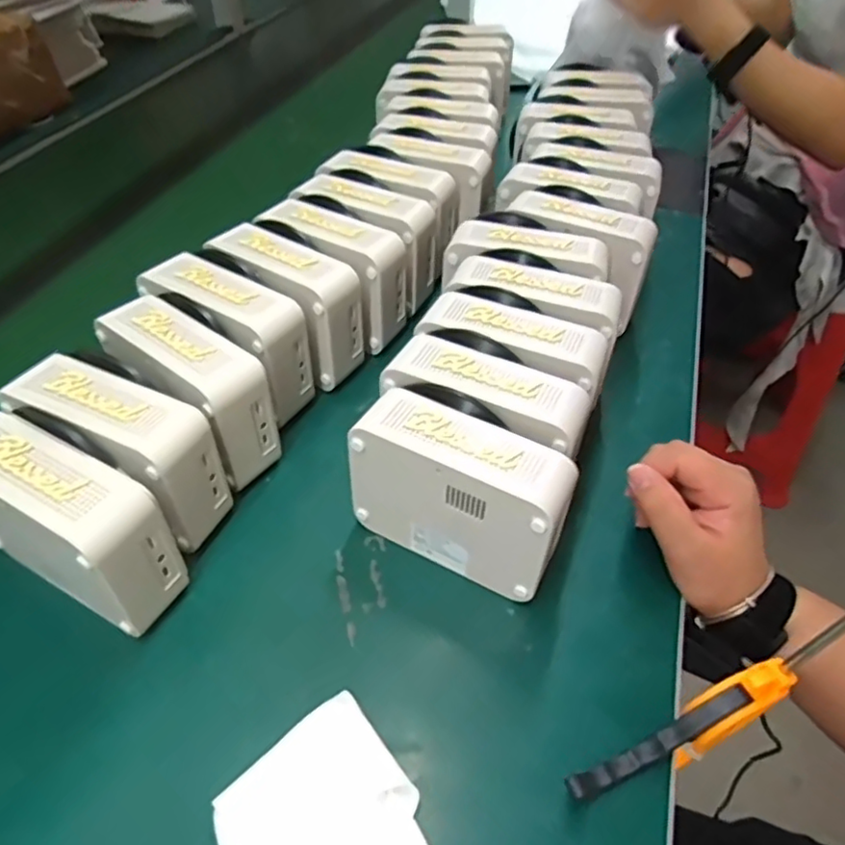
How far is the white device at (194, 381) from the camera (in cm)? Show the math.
Opposite edges: (129, 302), (277, 461)
Real size ~ 14.9 cm
Size in pixels = sqrt((277 - 129)**2 + (461 - 302)**2) = 217 px
Focal length ~ 630 px
Depth = focal length * real size / size in pixels = 630 * 14.9 / 217 = 43.3 cm
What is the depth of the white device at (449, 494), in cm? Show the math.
Opposite edges: (347, 442), (560, 534)
Real size ~ 14.1 cm
Size in pixels = sqrt((560 - 347)**2 + (534 - 442)**2) = 232 px
Depth = focal length * real size / size in pixels = 630 * 14.1 / 232 = 38.3 cm
